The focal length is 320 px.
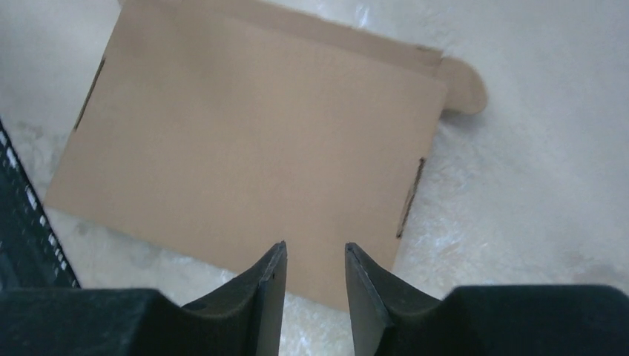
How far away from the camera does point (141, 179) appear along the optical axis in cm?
23.7

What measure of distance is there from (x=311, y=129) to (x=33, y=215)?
0.279m

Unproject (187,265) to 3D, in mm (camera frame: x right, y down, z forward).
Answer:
(-121, 77, 291)

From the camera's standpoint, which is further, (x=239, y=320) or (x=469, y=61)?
(x=469, y=61)

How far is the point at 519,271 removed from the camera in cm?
28.0

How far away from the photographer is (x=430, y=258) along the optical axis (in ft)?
0.934

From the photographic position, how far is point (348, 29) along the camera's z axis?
311mm

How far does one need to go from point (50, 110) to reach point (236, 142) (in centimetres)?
21.9

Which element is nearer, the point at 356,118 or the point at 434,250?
the point at 356,118

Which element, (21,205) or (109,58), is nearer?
(109,58)

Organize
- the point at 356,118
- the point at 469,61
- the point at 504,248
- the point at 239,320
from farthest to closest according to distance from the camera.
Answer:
the point at 469,61 > the point at 504,248 > the point at 356,118 > the point at 239,320

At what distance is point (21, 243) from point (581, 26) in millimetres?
566

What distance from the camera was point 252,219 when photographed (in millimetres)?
230

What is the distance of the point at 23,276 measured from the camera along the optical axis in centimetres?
29.1

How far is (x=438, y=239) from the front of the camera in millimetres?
286

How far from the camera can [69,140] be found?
0.795ft

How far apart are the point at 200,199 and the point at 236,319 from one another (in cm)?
18.5

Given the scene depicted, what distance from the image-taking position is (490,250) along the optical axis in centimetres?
28.3

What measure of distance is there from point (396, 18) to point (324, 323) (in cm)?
29.3

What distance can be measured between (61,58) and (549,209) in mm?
487

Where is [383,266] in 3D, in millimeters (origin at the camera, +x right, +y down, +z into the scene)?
(44, 60, 225)

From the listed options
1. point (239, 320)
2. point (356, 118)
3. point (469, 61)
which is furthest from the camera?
point (469, 61)

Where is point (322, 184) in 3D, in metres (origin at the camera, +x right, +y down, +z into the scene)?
(0.001, 0.002, 0.231)
